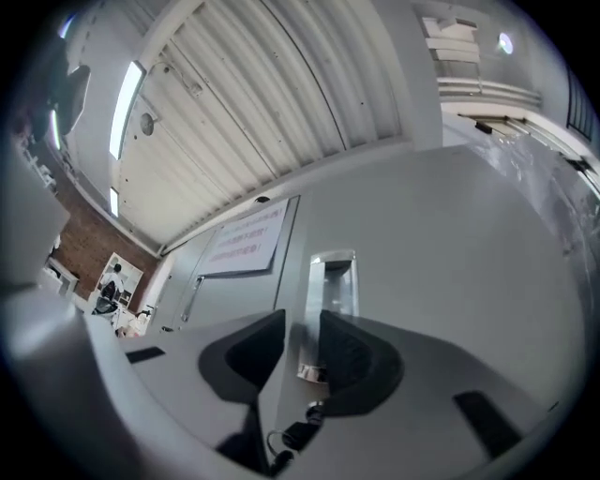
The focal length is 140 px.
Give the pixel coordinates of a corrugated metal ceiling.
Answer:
[253,123]

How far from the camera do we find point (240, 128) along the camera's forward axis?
100.7 centimetres

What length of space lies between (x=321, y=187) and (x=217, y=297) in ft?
0.832

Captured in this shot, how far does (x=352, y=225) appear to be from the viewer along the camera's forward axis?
0.516 feet

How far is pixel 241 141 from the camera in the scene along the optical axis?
1100 mm

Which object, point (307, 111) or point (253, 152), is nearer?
point (307, 111)

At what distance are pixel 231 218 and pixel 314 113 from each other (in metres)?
1.113

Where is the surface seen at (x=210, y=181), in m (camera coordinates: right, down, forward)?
(-1.109, -0.714, 1.475)

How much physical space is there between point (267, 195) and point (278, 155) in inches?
15.83

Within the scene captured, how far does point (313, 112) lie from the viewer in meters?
0.880

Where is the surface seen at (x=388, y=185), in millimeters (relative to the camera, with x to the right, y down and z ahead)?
(123, -77, 174)

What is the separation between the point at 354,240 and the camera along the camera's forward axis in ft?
0.472

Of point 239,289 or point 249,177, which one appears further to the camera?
point 249,177

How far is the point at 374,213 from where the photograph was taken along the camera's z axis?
0.153 m

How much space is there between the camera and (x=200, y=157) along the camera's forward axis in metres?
1.213

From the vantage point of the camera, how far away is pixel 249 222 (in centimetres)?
28.7

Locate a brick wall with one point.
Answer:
(84, 245)

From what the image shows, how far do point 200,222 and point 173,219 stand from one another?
0.776 m

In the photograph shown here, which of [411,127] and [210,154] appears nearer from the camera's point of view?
[411,127]
